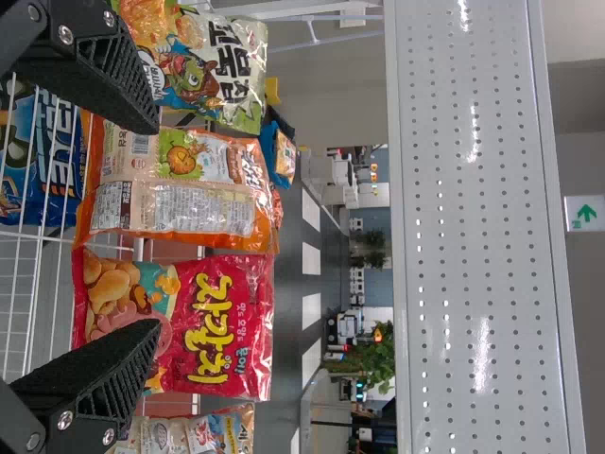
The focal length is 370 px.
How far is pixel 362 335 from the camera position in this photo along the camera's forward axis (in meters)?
8.624

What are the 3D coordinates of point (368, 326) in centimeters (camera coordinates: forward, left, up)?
(901.1, -148.5, -247.2)

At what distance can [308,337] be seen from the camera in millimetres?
6425

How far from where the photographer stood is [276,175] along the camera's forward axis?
1632mm

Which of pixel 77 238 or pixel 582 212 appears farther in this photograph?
pixel 582 212

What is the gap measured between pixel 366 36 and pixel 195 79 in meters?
1.356

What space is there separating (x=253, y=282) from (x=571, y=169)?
2.364 m

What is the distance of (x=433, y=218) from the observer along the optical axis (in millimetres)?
442

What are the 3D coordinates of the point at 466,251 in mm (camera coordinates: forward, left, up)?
(430, -185, -31)

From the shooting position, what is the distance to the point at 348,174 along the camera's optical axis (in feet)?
27.410

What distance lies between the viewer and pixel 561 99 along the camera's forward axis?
1752 millimetres

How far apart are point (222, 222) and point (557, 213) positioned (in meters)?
0.384

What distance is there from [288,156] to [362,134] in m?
0.760

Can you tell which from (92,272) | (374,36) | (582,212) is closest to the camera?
(92,272)

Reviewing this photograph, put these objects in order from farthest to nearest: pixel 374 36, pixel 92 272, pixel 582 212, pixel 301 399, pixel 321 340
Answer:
pixel 321 340 > pixel 301 399 > pixel 582 212 > pixel 374 36 > pixel 92 272

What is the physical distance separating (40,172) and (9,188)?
0.036 meters

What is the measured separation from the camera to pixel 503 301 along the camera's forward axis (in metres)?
0.414

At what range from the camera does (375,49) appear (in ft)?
5.391

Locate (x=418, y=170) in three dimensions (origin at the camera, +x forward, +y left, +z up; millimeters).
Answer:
(452, -135, 66)

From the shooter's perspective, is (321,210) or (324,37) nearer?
(324,37)

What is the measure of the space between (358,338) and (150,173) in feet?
28.491

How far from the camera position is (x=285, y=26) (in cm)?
171.1

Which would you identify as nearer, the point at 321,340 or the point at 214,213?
the point at 214,213
